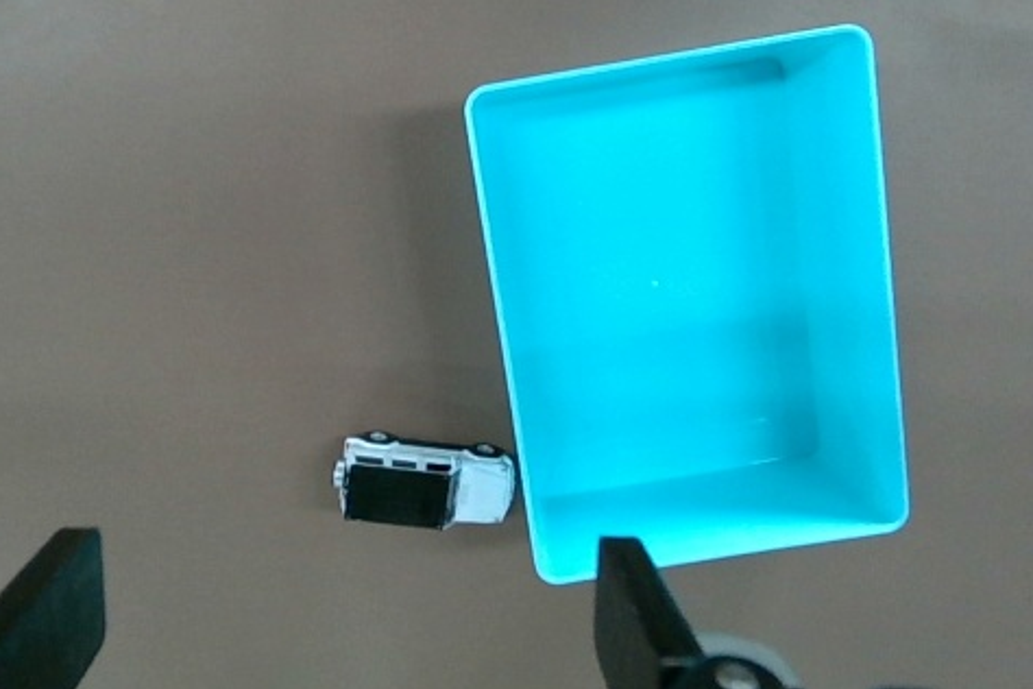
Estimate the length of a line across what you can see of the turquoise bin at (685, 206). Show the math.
Actual size ~ 25.4 cm
Edges: (501, 335), (889, 275)
Size in pixels = sqrt((889 - 501)**2 + (335 - 275)**2) = 393 px
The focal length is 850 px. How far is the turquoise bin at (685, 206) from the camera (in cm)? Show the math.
Distance = focal length * actual size / size in pixels = 850 * 25.4 / 393 = 54.9 cm
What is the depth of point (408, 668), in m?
0.662
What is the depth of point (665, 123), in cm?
59.5
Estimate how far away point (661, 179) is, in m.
0.601
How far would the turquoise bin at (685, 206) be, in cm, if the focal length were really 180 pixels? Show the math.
Distance = focal length * actual size / size in pixels = 180 * 25.4 / 393 = 11.6 cm
